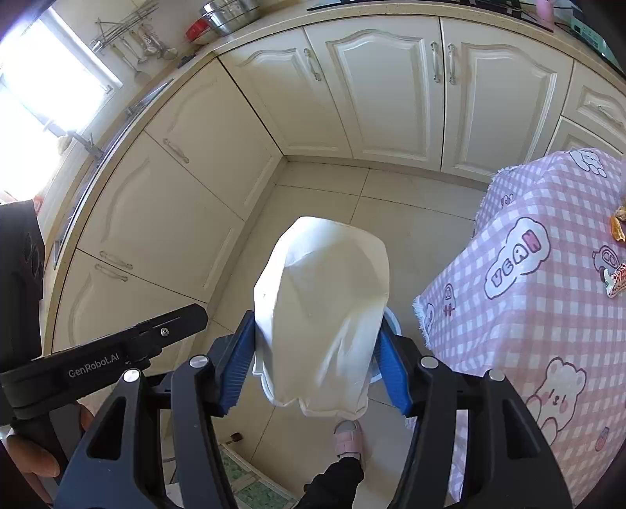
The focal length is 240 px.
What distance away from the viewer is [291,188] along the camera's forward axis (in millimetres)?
1231

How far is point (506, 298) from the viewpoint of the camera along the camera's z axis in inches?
6.23

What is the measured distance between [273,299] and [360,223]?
0.95 meters

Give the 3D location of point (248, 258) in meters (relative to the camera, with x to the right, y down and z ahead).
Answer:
(-0.316, 0.018, 1.157)

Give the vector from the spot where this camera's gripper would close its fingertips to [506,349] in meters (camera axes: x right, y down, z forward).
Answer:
(0.155, 0.041, 0.007)

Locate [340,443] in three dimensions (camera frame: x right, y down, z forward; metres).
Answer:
(0.104, 0.693, 0.678)

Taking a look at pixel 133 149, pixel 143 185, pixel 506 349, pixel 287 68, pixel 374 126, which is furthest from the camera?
pixel 374 126

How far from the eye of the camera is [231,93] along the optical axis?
801 mm

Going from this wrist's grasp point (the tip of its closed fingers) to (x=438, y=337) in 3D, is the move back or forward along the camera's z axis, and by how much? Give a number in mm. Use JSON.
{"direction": "forward", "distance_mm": 209}

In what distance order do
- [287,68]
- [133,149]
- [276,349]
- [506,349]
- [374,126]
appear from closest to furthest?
[276,349]
[506,349]
[133,149]
[287,68]
[374,126]

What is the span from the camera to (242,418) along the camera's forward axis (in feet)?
2.79

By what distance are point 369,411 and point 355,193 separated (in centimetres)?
92.1

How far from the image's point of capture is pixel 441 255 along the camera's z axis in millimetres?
837

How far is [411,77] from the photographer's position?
0.55 m

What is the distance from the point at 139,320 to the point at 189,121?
754 millimetres

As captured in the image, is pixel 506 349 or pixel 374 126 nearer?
pixel 506 349

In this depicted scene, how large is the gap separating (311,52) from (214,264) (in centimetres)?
93.1

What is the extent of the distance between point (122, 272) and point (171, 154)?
435mm

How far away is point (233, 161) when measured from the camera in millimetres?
952

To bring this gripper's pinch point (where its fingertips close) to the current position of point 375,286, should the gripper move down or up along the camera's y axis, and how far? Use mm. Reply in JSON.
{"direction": "up", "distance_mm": 23}

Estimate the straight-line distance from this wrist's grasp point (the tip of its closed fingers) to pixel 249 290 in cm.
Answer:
100.8

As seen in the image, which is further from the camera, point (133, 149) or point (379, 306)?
point (133, 149)

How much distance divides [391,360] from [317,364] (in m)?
0.03

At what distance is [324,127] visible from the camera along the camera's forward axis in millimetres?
936

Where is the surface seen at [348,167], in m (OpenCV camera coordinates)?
(0.181, -0.440, 1.156)

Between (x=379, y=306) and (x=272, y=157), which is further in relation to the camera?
(x=272, y=157)

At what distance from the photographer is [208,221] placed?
0.92 meters
